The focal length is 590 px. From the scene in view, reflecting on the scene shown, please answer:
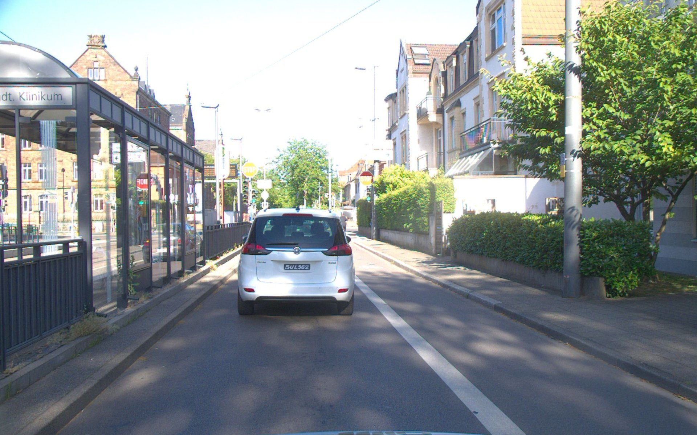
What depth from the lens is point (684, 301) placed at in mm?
8813

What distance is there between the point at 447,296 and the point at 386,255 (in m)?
10.7

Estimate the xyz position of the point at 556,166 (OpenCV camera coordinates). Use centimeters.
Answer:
(420, -94, 1214)

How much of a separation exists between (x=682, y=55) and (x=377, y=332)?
628cm

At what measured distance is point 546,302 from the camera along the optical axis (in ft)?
31.5

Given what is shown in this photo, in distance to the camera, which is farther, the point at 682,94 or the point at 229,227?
the point at 229,227

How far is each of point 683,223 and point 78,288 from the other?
13.4m

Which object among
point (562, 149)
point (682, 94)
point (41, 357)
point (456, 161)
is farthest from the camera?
point (456, 161)

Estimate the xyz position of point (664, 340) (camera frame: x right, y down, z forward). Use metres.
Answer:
(3.54, 1.38, 6.69)

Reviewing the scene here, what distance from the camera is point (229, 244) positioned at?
2020cm

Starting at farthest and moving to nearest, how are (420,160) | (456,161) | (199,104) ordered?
(420,160), (456,161), (199,104)

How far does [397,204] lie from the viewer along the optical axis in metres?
28.0

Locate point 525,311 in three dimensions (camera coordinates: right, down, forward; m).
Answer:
(2.62, 1.44, 8.99)

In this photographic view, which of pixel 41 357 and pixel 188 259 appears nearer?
pixel 41 357

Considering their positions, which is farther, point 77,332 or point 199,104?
point 199,104

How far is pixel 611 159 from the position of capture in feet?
34.7

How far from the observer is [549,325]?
8035 millimetres

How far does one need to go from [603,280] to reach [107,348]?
759 cm

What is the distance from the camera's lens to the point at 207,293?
10.8 metres

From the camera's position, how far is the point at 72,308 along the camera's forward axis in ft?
20.0

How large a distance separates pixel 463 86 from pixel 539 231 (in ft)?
78.0

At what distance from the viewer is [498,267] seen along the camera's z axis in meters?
14.5

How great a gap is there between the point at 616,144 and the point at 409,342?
207 inches
